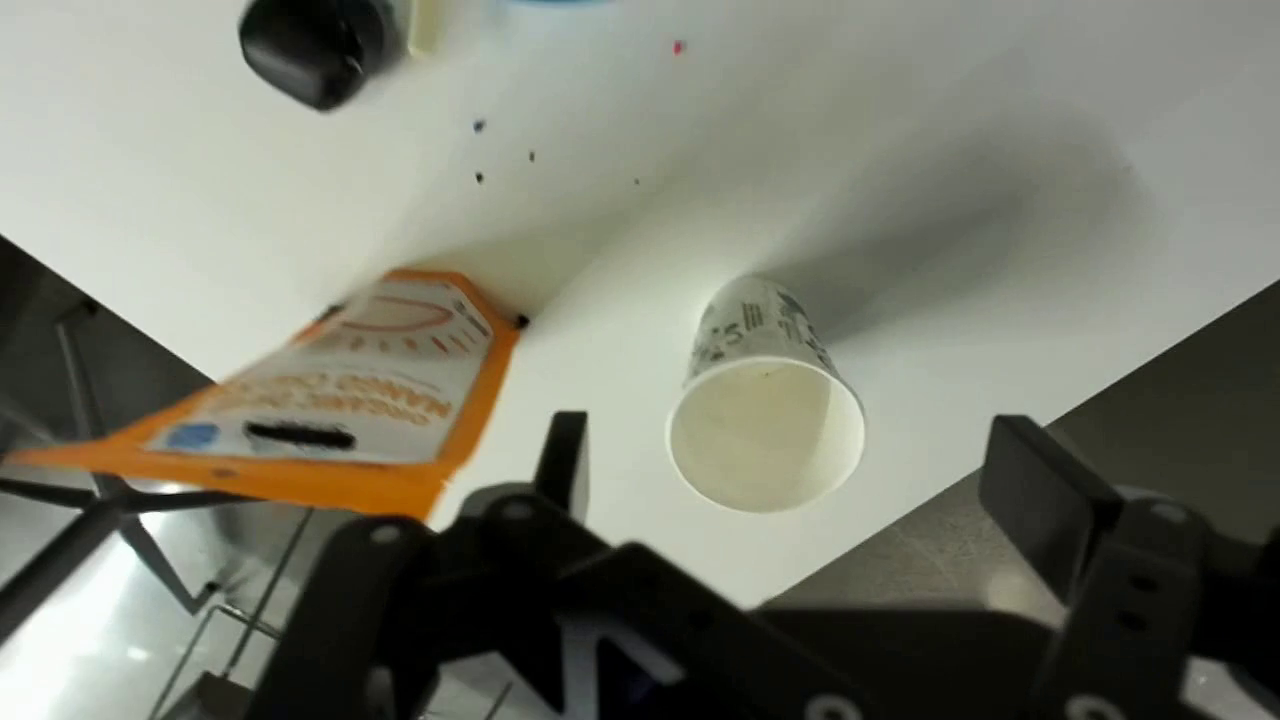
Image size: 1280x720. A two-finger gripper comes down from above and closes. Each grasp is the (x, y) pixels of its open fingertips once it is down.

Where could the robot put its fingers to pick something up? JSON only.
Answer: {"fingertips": [[663, 414], [836, 339]]}

